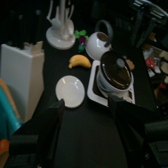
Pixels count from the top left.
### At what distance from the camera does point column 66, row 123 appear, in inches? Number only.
11.8

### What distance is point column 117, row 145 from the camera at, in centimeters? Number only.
30.4

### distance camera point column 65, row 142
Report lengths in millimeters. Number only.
276

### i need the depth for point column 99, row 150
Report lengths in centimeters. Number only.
28.6

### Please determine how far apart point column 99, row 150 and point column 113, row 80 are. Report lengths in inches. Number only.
5.9

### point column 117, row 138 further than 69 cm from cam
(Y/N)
N

